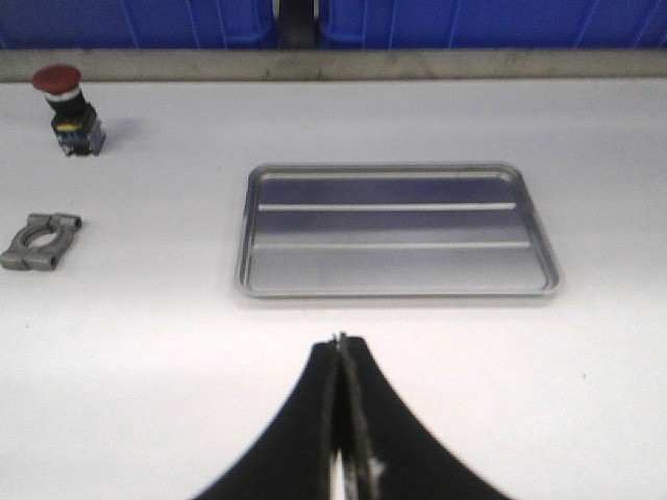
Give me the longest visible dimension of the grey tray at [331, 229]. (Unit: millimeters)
around 237 millimeters
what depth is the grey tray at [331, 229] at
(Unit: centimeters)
around 41.4 centimeters
